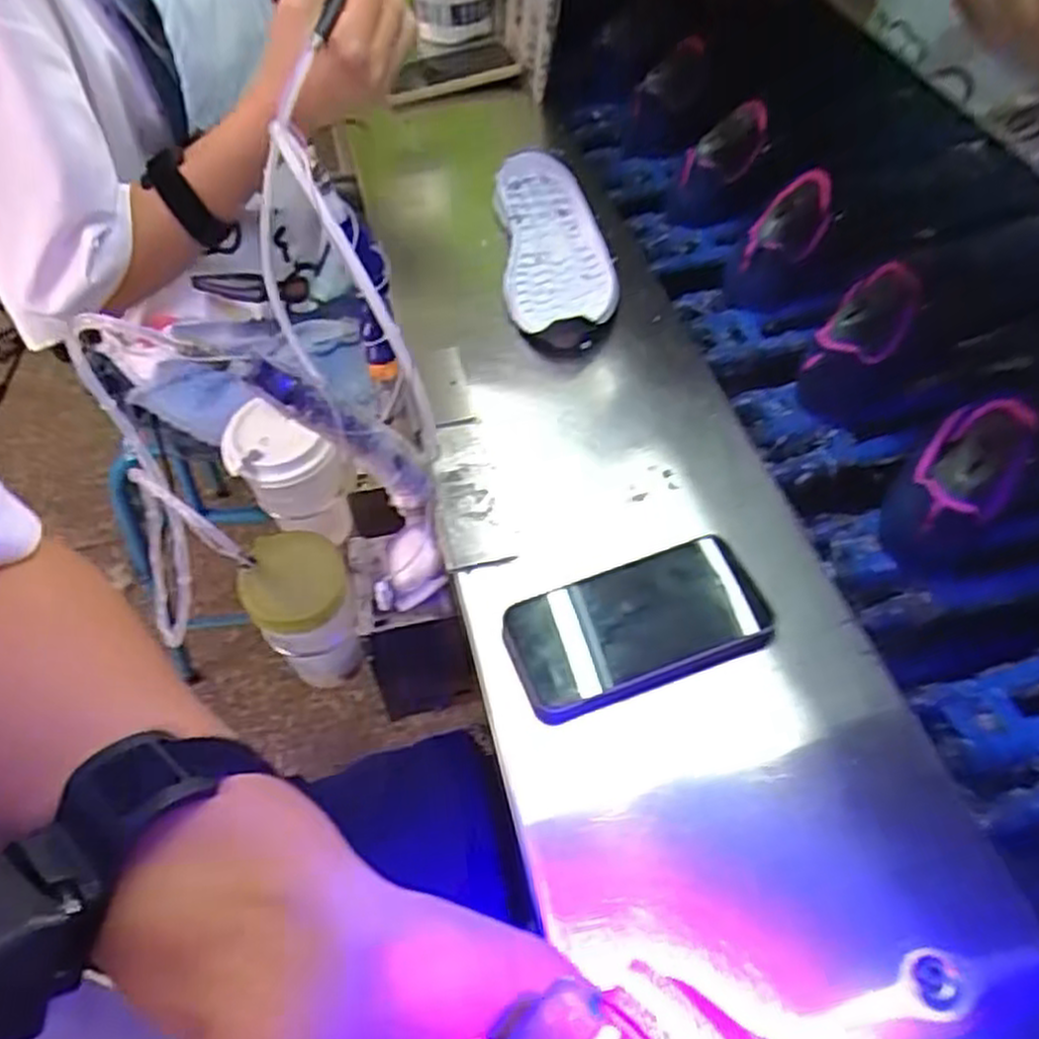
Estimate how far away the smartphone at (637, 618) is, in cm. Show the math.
Edges: (516, 673), (754, 585)
Physical size across the line of sight ≈ 16.0 cm
Size in the image = √((754 - 516)² + (673 - 585)²) = 254 px
Focal length ≈ 790 px
Distance from the camera = focal length × physical size / size in the image = 790 × 16.0 / 254 = 49.8 cm
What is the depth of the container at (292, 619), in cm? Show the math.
Edges: (311, 532), (312, 686)
Physical size across the line of sight ≈ 12.0 cm
Size in the image = √((312 - 311)² + (686 - 532)²) = 154 px
Distance from the camera = focal length × physical size / size in the image = 790 × 12.0 / 154 = 61.6 cm
